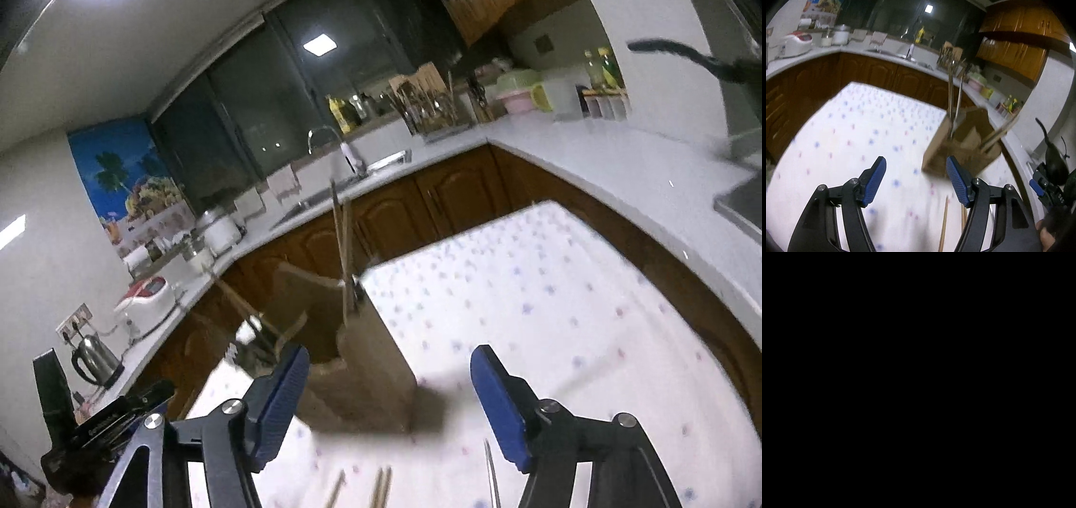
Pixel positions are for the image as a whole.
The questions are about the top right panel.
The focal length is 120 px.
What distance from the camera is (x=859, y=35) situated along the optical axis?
1.210 meters

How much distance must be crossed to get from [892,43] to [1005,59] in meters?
1.456

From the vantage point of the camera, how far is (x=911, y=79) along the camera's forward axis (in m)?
1.175

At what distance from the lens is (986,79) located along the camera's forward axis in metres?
1.541

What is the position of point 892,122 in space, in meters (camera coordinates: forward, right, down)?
(0.375, -0.072, -0.015)

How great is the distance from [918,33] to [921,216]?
179.4cm

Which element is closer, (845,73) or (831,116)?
(831,116)

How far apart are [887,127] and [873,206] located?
0.737 ft

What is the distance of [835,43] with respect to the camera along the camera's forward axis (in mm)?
960

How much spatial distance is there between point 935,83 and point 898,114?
93.2 cm

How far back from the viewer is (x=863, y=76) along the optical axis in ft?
3.729

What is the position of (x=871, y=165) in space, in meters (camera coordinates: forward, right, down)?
(0.238, -0.095, 0.081)

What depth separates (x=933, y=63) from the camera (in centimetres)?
152.6

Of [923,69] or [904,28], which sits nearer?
[923,69]

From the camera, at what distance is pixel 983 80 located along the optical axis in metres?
1.411

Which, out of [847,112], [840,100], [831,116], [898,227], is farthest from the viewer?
[840,100]

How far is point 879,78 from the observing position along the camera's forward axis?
3.810ft

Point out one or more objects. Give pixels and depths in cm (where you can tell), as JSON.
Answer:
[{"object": "white L-shaped counter", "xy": [859, 51], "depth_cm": 97.4}, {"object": "wooden utensil holder", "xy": [940, 155], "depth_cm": 23.5}, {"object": "dotted tablecloth", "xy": [853, 125], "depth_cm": 29.9}, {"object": "rice cooker", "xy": [797, 41]}]
